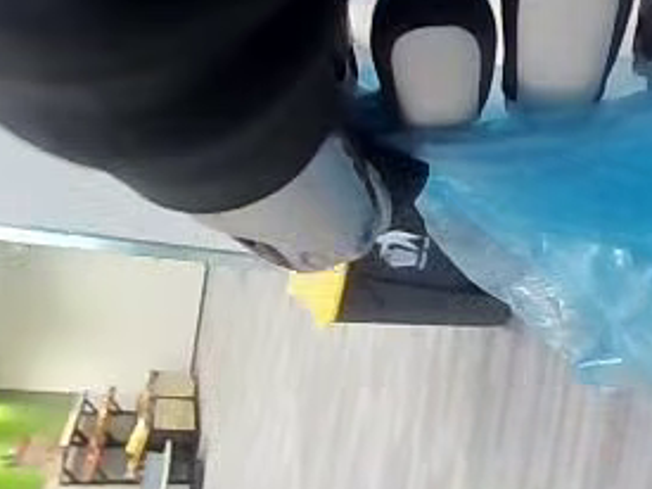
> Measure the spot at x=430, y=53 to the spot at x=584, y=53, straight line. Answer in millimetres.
~24 millimeters
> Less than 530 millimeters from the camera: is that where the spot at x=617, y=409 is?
no
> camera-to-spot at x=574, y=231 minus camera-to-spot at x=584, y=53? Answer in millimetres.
~24 millimeters
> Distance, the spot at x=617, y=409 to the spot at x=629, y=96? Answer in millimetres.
~1043 millimeters
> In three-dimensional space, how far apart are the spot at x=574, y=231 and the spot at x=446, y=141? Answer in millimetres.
~30 millimeters
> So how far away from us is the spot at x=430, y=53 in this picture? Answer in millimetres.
~90 millimeters
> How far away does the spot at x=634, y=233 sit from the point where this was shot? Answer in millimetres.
~121 millimeters
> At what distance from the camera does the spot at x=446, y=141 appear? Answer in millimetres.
~109 millimeters
